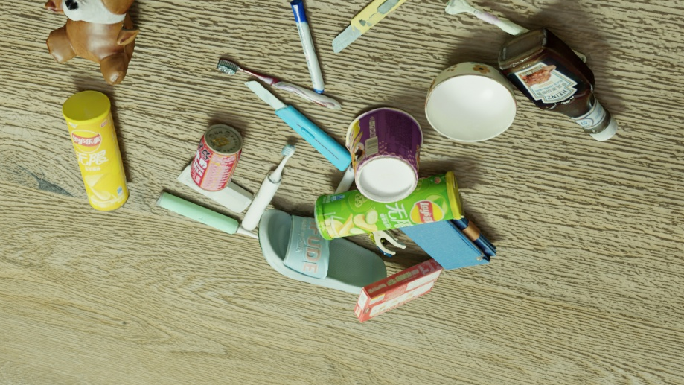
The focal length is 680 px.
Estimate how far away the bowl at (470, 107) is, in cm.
88.4
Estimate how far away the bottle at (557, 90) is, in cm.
85.2
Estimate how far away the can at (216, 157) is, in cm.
105.6
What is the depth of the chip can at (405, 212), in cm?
103.5
